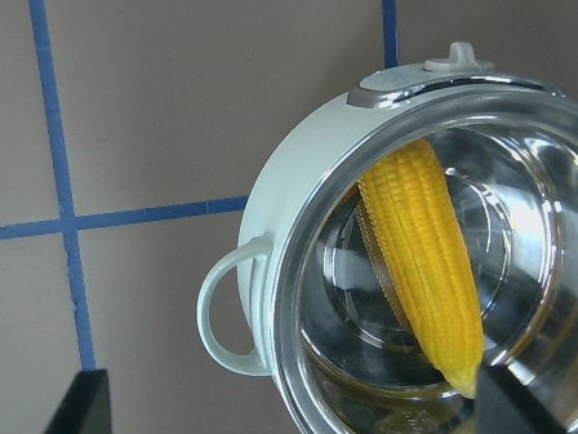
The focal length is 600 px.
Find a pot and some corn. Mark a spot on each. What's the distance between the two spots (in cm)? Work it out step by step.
Pot: pixel (548, 184), depth ≈ 38.7 cm
Corn: pixel (405, 195), depth ≈ 34.6 cm
Gap in the image plane ≈ 10.5 cm
Depth gap = 38.7 - 34.6 = 4.1 cm
Total distance = √(gap in the image plane² + depth gap²) = √(10.5² + 4.1²) = 11.3 cm
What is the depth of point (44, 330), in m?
0.430
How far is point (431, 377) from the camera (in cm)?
41.3
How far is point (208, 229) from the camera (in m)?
0.433
